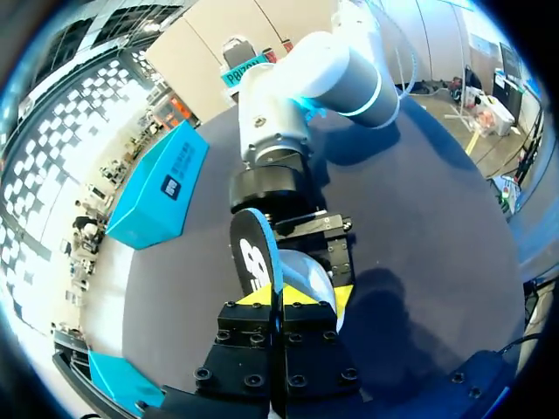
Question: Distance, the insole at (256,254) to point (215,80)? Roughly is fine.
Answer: 243 centimeters

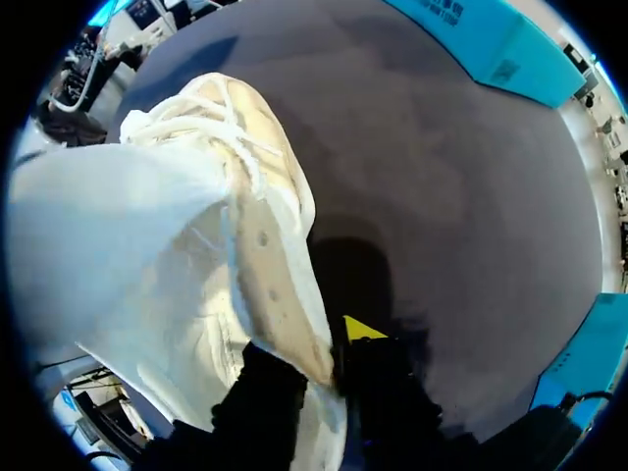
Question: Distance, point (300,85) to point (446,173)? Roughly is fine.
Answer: 16 centimeters

